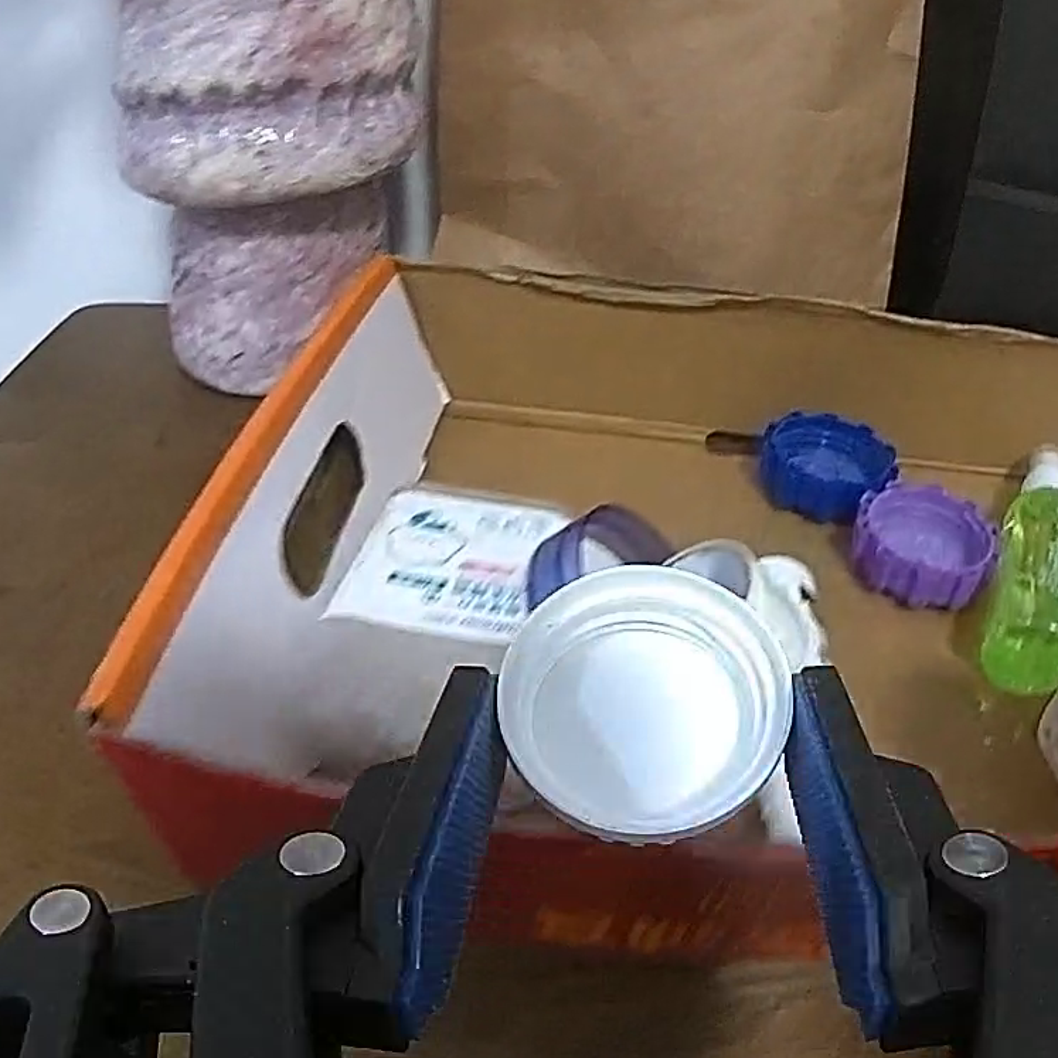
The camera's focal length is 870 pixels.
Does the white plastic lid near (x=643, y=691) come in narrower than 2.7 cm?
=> nope
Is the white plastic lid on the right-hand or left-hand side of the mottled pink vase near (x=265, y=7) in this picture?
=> right
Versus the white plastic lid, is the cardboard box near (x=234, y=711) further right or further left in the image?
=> left
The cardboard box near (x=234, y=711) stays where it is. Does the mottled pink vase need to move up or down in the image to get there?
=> down
